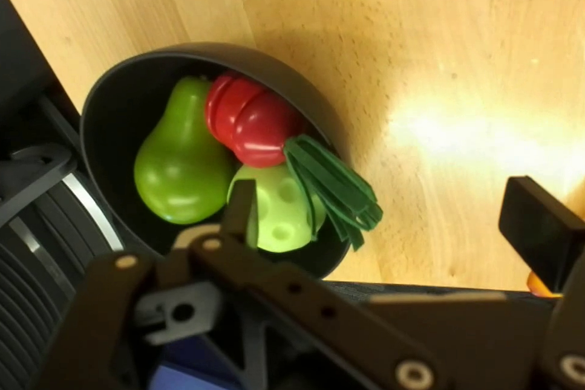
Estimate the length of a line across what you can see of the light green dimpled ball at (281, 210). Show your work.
Real size ~ 5.3 cm
Endpoints: (268, 167), (294, 249)
Size in pixels = sqrt((294 - 268)**2 + (249 - 167)**2) = 86 px
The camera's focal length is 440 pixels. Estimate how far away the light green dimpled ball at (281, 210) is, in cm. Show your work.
Distance from the camera = focal length * real size / size in pixels = 440 * 5.3 / 86 = 27.1 cm
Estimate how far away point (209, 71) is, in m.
0.272
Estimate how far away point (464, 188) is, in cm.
28.3
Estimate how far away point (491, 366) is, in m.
0.077
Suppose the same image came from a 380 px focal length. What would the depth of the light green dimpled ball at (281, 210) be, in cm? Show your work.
Distance from the camera = focal length * real size / size in pixels = 380 * 5.3 / 86 = 23.4 cm
